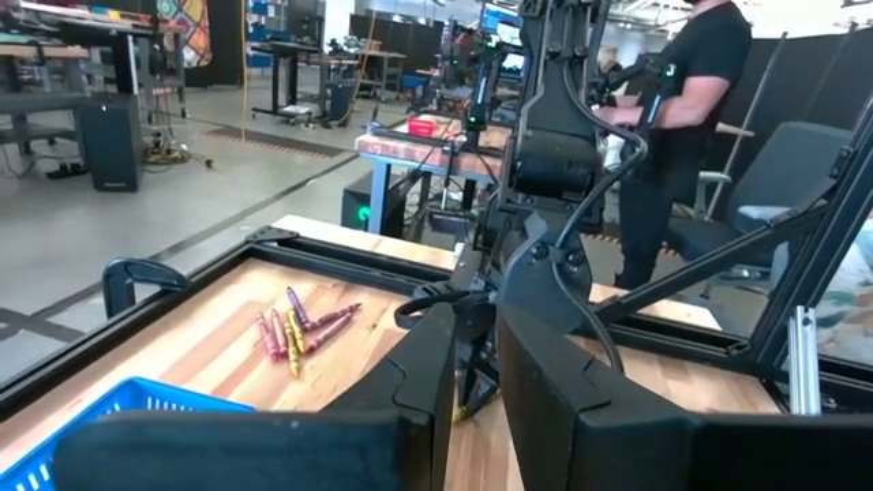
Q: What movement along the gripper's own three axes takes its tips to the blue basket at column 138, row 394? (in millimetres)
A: 244mm to the left / 166mm down / 183mm forward
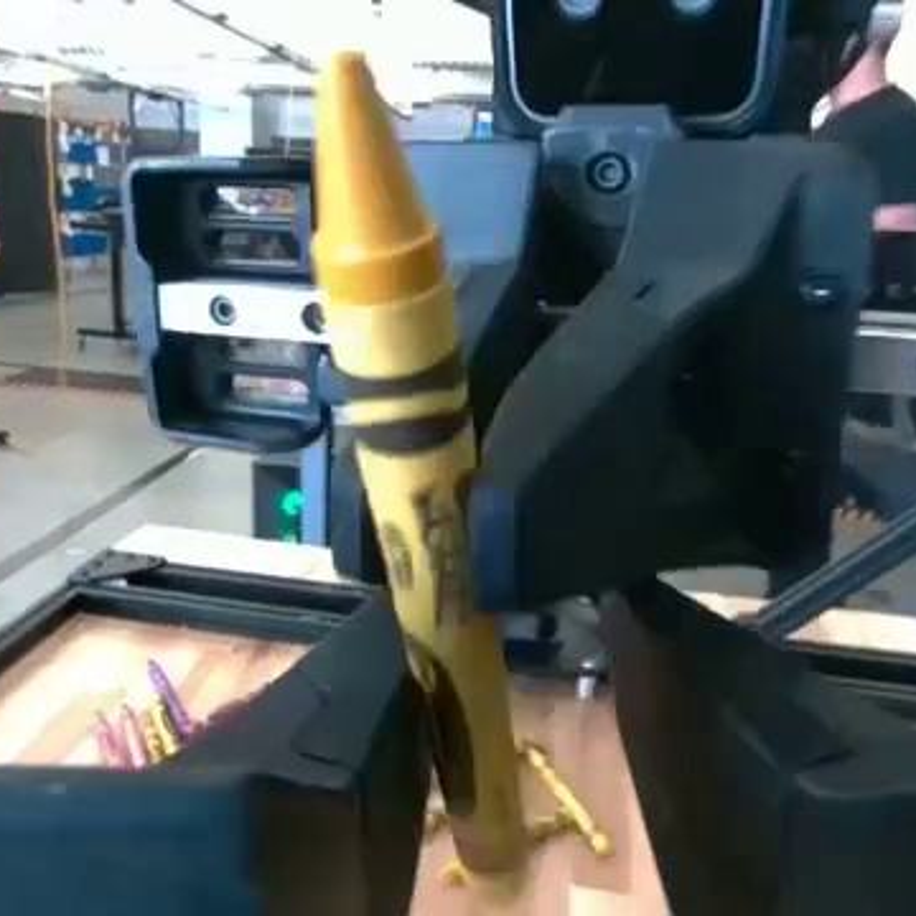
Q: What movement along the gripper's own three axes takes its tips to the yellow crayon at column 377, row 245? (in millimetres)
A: 15mm to the left / 51mm up / 47mm back
